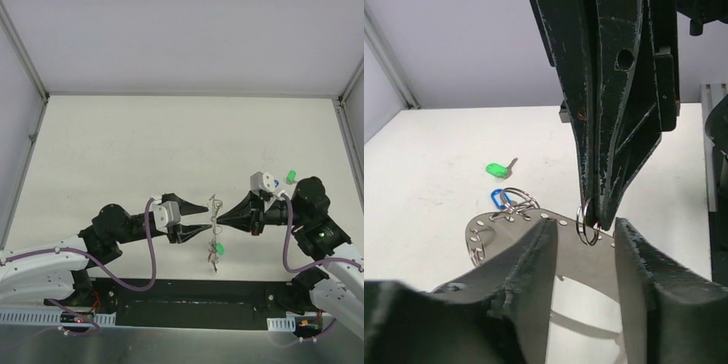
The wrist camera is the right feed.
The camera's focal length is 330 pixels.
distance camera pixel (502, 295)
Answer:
Around 6.8 centimetres
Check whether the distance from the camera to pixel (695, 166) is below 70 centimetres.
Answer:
Yes
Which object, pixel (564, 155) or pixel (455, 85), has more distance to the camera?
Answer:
Pixel (455, 85)
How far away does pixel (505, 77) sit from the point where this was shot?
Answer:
Around 77.7 centimetres
